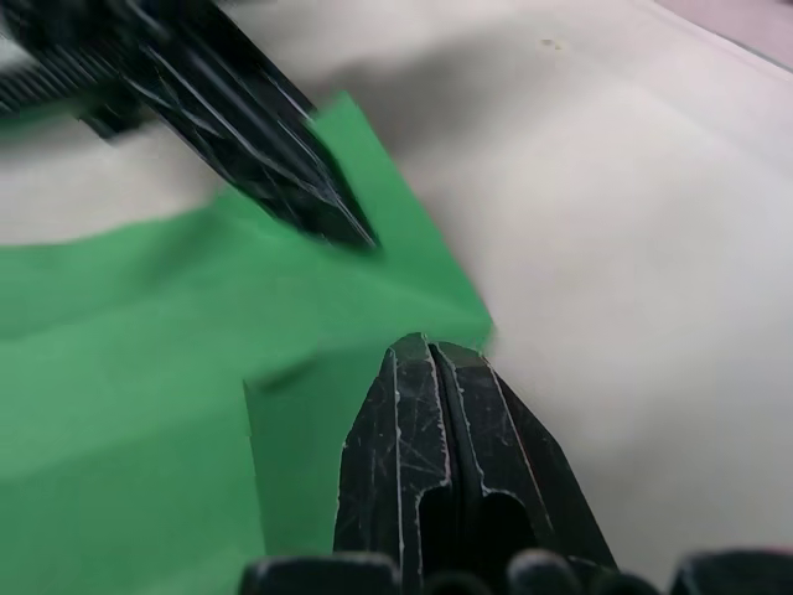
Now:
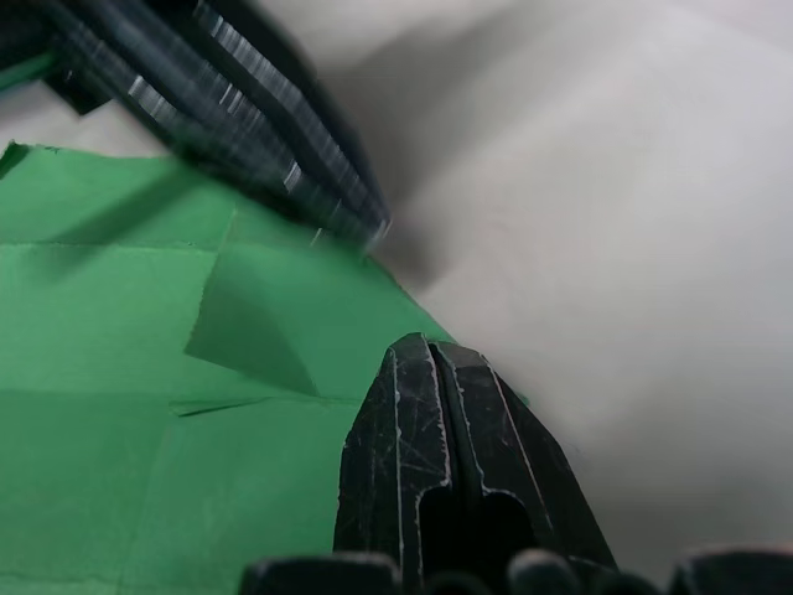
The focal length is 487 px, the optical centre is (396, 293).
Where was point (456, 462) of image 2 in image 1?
on the gripper
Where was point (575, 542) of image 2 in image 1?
on the gripper
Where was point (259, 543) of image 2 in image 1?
out of view
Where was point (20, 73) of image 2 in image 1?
moved
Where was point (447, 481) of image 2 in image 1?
on the gripper
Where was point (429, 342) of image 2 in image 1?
on the gripper
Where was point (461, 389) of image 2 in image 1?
on the gripper
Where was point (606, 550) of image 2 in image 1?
on the gripper
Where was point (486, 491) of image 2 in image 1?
on the gripper
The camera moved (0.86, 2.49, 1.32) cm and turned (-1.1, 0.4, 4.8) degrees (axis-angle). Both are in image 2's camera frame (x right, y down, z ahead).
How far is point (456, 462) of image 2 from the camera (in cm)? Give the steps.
Match in image 1: it moves with the camera, so can't triangulate
Depth by eye ≈ 6.3 cm
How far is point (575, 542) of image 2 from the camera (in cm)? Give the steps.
Match in image 1: it moves with the camera, so can't triangulate
Depth by eye ≈ 5.5 cm
